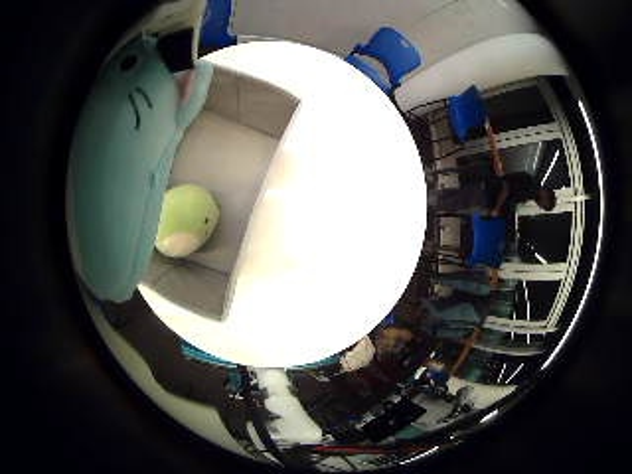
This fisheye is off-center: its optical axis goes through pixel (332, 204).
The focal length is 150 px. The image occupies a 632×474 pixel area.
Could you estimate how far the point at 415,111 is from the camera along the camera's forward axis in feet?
5.334

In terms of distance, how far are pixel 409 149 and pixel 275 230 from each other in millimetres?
599

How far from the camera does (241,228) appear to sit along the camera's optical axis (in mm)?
271

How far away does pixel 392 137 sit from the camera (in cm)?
51.9

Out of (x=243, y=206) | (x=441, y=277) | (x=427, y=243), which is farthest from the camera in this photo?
(x=427, y=243)

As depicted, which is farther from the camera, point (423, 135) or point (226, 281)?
point (423, 135)

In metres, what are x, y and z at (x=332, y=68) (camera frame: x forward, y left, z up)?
(0.411, 0.008, 0.476)

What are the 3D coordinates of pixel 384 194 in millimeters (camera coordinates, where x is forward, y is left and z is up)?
(478, -164, 22)

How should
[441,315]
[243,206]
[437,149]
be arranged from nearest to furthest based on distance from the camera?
[243,206] → [441,315] → [437,149]

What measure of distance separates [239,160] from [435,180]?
2674 mm

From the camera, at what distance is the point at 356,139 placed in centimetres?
43.4

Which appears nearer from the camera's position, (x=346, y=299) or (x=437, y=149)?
(x=346, y=299)

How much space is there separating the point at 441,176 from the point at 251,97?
2.934 meters

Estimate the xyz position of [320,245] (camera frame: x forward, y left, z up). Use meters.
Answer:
(0.363, 0.036, -0.113)

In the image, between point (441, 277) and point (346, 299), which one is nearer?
point (346, 299)

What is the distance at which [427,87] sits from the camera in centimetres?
130.1

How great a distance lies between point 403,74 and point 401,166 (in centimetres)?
105.7

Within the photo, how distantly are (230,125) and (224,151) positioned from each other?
0.064m

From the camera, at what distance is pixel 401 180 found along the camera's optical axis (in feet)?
1.738

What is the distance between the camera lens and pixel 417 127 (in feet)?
6.799

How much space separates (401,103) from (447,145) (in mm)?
1288

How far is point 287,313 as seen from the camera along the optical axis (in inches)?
11.97

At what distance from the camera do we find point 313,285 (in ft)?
1.131
